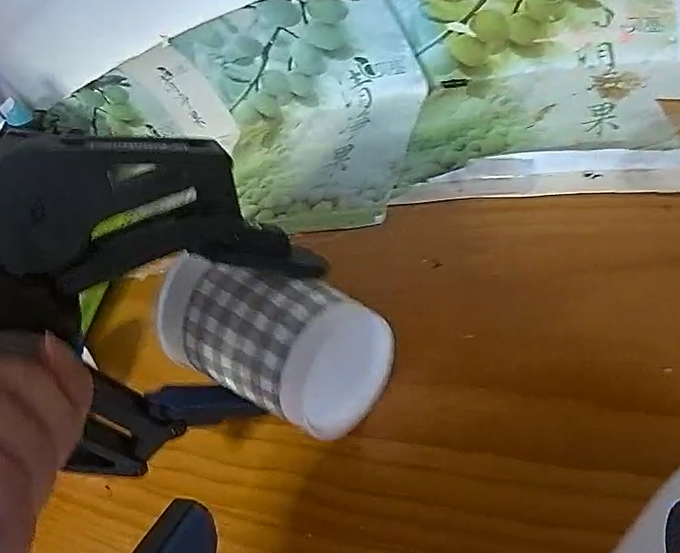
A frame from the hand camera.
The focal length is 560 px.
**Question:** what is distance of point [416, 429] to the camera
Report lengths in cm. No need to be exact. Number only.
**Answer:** 21

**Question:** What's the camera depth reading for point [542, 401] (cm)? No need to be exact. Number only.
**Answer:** 19

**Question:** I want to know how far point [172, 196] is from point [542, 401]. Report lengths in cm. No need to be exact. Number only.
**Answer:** 15

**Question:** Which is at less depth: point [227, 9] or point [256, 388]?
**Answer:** point [256, 388]

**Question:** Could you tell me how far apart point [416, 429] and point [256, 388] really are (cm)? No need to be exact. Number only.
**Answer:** 6

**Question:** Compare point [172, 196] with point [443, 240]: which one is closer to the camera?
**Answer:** point [172, 196]

